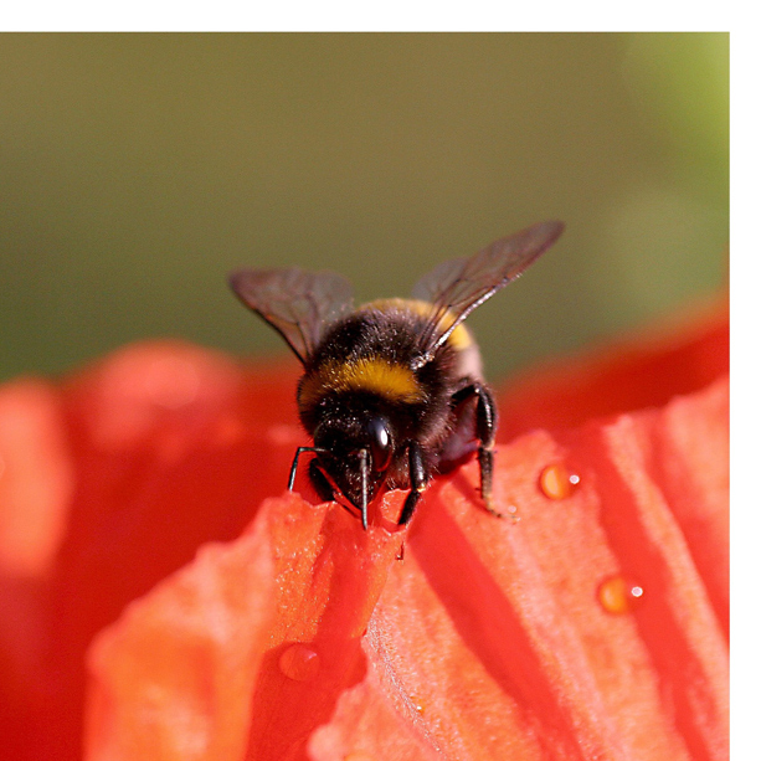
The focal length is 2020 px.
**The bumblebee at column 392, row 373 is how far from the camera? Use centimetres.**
Estimated at 12.5 cm.

